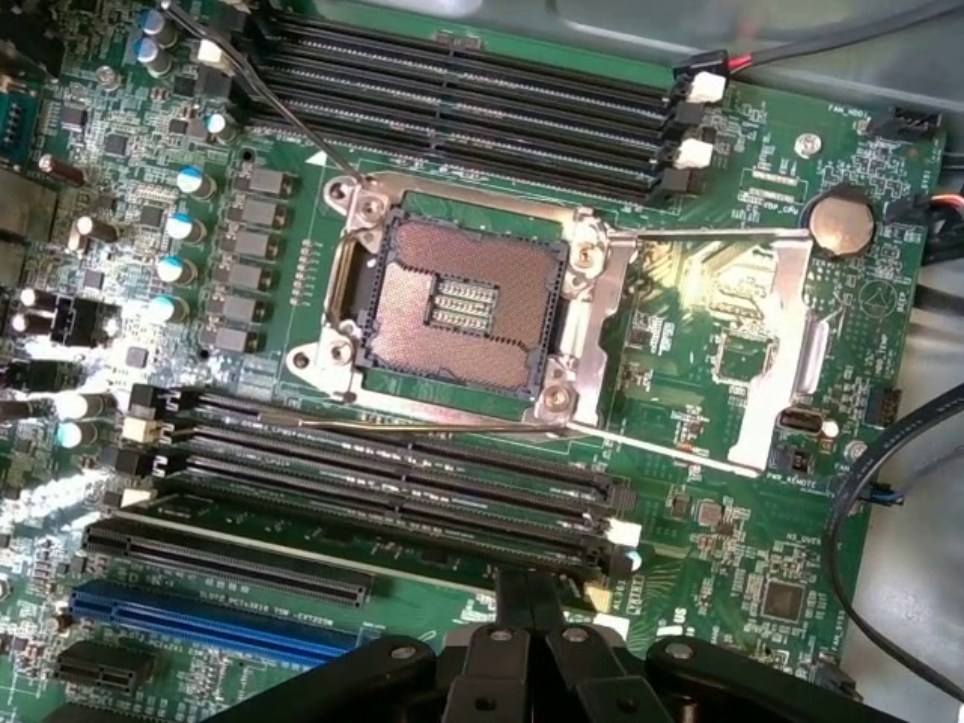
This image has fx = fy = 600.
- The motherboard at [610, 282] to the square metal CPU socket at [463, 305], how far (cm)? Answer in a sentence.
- The straight-line distance between the motherboard at [610, 282] and the square metal CPU socket at [463, 305] is 4.7 cm.
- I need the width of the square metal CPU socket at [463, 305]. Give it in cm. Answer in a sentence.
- The square metal CPU socket at [463, 305] is approximately 5.8 cm in width.
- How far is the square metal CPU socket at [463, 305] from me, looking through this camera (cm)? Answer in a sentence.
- In this image, the depth of the square metal CPU socket at [463, 305] is roughly 19.2 cm.
